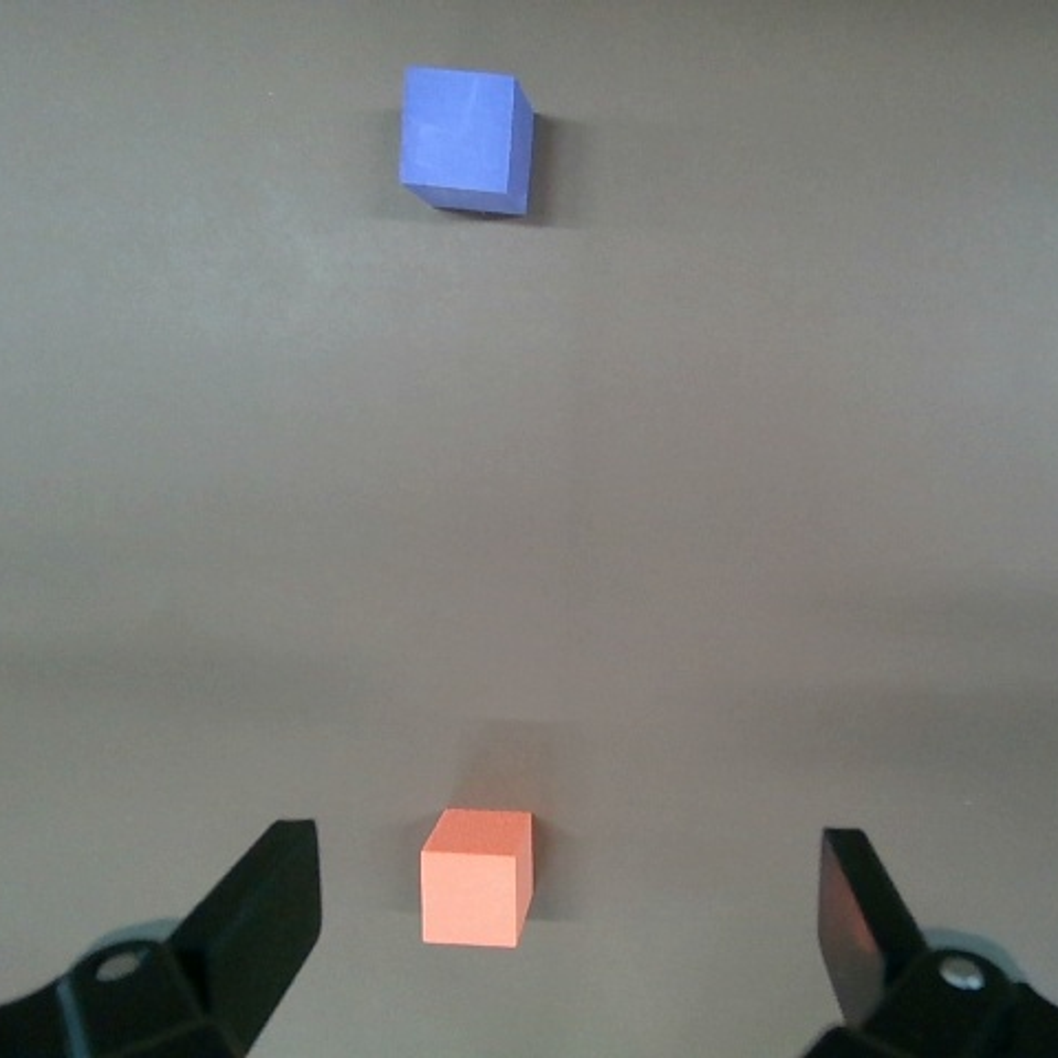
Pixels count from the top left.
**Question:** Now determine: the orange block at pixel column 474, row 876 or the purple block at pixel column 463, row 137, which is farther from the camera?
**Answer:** orange block

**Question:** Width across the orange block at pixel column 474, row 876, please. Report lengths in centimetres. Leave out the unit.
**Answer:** 7.5

